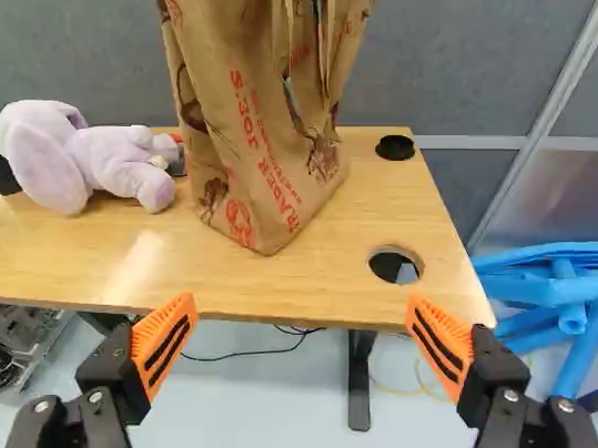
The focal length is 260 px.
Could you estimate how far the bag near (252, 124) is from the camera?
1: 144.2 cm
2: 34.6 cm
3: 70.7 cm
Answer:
2
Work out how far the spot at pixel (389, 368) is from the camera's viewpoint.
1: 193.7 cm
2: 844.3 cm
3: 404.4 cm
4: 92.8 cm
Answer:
4
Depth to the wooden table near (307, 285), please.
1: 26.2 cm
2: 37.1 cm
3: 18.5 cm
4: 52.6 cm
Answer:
2
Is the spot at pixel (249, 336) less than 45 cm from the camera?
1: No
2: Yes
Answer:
1
